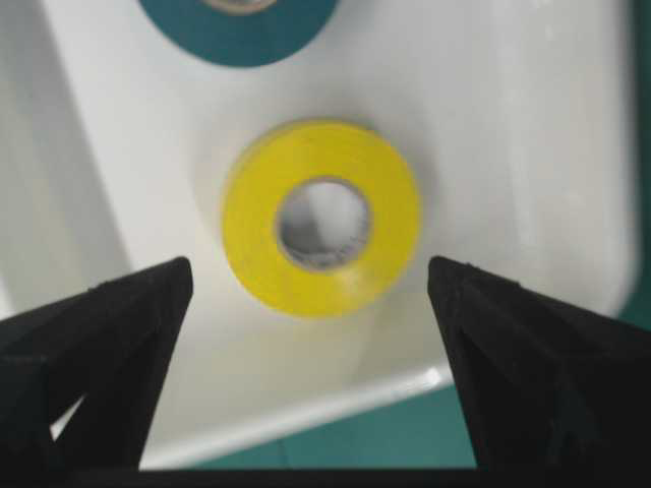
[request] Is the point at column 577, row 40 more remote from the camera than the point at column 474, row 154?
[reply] No
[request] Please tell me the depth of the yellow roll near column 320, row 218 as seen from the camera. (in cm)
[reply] 24.9 cm
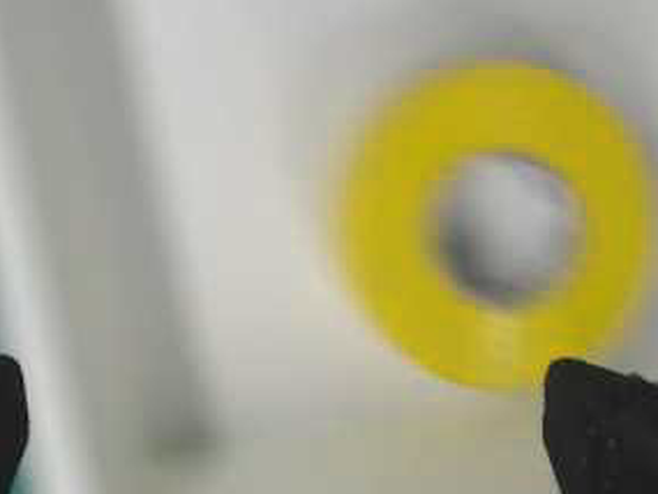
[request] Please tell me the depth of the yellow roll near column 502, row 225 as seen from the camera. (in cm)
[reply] 35.1 cm
